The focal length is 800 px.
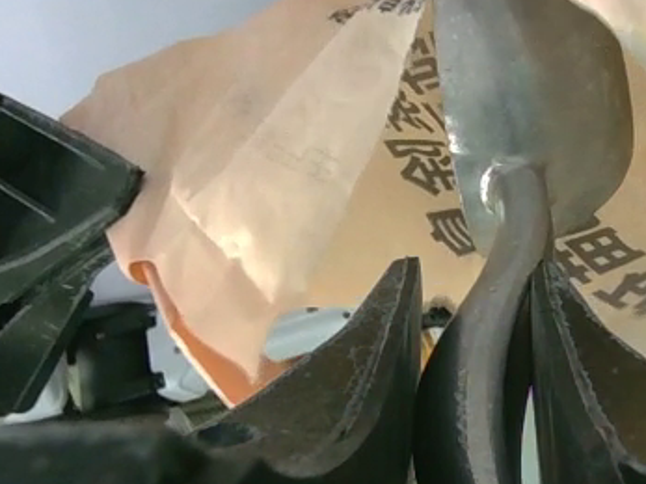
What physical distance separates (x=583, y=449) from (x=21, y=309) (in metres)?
0.24

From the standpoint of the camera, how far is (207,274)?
0.19 meters

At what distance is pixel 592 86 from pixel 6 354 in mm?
218

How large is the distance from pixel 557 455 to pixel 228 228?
4.31 inches

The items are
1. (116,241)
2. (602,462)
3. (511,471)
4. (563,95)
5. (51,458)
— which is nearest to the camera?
(51,458)

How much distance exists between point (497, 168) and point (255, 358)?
6.5 cm

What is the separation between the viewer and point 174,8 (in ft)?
2.62

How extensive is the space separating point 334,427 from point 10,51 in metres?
0.80

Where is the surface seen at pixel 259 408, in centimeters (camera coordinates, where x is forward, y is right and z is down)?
(8.7, -0.6, 1.7)

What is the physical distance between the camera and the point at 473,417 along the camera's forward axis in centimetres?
11.3

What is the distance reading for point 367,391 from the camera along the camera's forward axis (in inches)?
3.51

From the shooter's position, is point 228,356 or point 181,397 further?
point 181,397

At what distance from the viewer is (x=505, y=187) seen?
15.3 centimetres

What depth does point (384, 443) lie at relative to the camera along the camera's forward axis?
3.57 inches

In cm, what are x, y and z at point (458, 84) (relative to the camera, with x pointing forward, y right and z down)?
(16.9, 2.9, -3.4)

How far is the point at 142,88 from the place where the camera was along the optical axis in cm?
28.1

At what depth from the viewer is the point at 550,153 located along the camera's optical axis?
161 mm

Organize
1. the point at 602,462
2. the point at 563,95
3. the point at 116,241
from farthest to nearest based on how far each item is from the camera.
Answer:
the point at 116,241 > the point at 563,95 > the point at 602,462

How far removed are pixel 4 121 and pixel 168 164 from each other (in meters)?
0.08

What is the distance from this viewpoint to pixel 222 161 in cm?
20.4

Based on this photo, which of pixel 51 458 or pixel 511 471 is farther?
pixel 511 471

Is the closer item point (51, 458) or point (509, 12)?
point (51, 458)

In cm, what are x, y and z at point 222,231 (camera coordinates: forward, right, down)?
(19.0, -2.2, -0.3)
